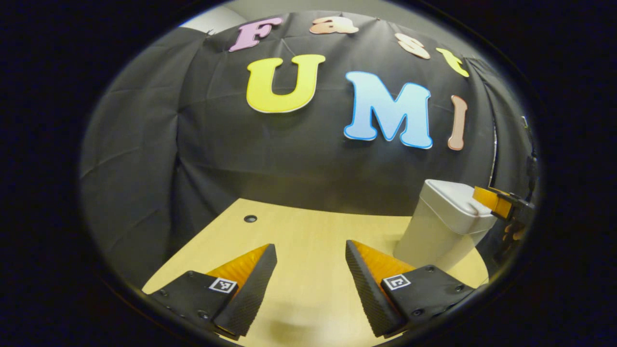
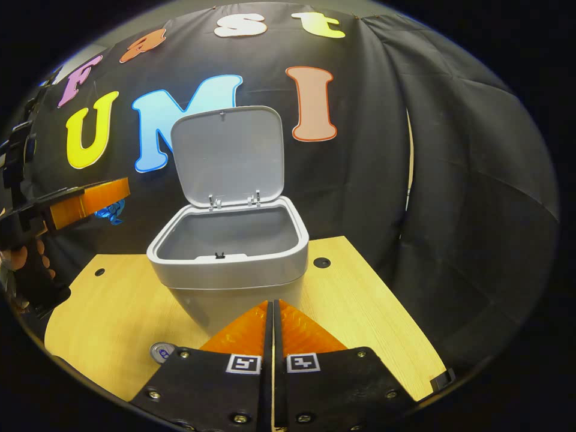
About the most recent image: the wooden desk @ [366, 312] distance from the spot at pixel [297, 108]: 616 mm.
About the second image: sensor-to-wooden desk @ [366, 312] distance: 358 mm.
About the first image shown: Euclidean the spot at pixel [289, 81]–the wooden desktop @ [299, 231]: 695 mm.
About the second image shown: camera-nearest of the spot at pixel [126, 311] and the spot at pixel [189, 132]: The spot at pixel [189, 132].
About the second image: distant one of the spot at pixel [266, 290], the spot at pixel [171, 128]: The spot at pixel [171, 128].
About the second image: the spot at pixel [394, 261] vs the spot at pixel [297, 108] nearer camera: The spot at pixel [297, 108].
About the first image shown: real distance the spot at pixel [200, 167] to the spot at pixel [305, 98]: 638 mm.
